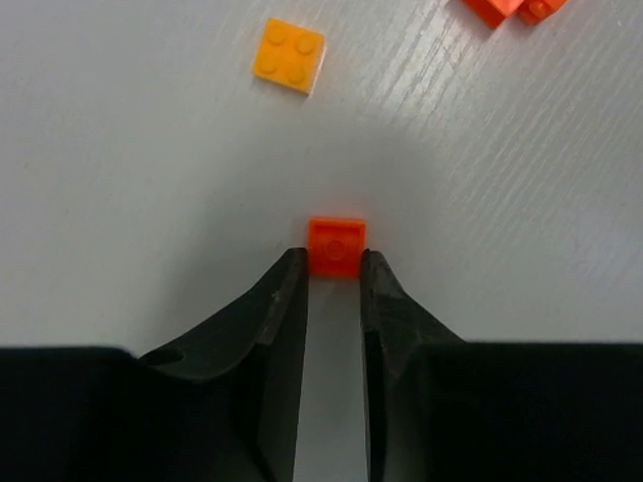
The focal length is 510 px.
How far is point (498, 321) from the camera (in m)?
0.148
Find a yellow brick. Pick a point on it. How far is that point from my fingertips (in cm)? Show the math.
Where the fingertips would meet: at (333, 261), depth ≈ 14.9 cm
Yellow brick: at (290, 50), depth ≈ 13.3 cm
Ahead = object depth − fingertip depth = 13.3 − 14.9 = -1.6 cm
Right of the fingertips ≈ -1.1 cm
Down from the fingertips ≈ -5.7 cm
Distance = √(ahead² + right² + down²) = √((-1.6)² + (-1.1)² + (-5.7)²) = 6.0 cm
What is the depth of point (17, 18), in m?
0.138
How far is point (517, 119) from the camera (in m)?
0.142
